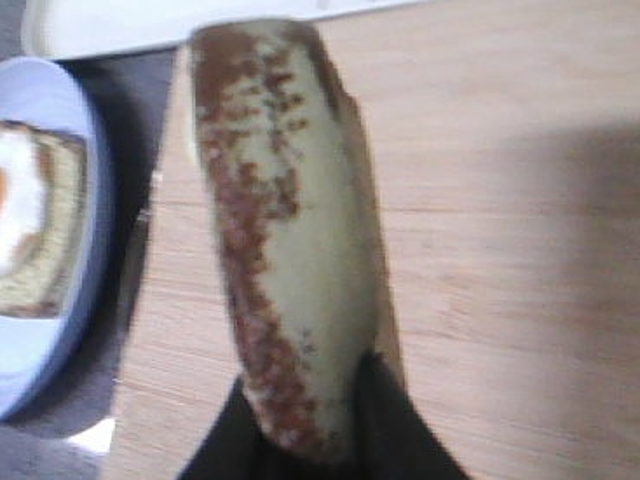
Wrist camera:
* **the bread at (276,123) distance from viewpoint:** 0.100 meters
